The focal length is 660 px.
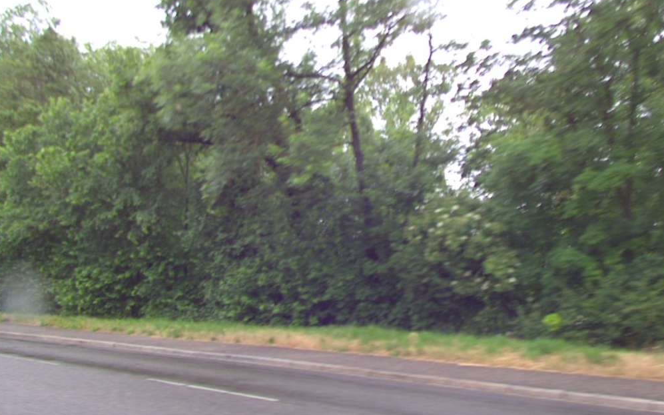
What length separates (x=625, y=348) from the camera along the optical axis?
1356 centimetres

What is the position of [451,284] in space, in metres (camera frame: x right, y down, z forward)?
(2.85, 1.79, 15.69)

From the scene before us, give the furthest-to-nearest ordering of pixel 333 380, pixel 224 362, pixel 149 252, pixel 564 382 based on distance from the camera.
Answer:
pixel 149 252 → pixel 224 362 → pixel 333 380 → pixel 564 382

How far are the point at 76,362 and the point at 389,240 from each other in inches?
305

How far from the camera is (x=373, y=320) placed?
17.6 meters

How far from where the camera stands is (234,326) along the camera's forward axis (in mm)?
18351

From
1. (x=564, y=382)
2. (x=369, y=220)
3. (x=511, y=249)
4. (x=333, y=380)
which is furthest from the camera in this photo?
(x=369, y=220)

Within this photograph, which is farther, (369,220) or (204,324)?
(204,324)

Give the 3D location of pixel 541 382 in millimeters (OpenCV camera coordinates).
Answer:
(3389, 2748, 10570)

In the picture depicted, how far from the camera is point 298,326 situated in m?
19.2

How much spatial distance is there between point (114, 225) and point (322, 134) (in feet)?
34.7

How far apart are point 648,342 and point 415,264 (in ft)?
17.3

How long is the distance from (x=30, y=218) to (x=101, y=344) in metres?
8.79

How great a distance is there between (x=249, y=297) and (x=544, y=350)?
10.3m

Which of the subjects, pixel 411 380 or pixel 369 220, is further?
pixel 369 220

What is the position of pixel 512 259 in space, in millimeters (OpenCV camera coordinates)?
(4057, 1141, 14862)

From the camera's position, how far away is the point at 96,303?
81.3ft

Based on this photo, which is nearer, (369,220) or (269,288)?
(369,220)

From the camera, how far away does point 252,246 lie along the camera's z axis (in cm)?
2125

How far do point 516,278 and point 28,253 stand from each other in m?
21.7

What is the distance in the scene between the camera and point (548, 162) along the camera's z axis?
46.0 feet

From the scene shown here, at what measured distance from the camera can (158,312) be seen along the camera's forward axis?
23265 millimetres

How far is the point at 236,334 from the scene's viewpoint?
17.8 metres
